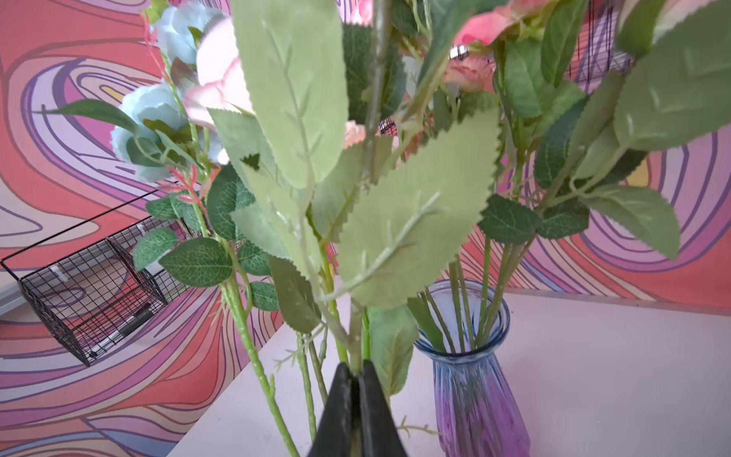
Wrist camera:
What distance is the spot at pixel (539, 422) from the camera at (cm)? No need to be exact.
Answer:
around 36 centimeters
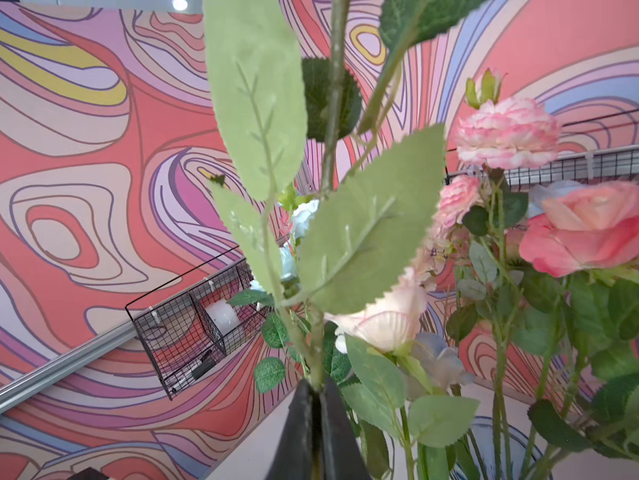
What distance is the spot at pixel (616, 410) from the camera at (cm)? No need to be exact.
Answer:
around 19 centimeters
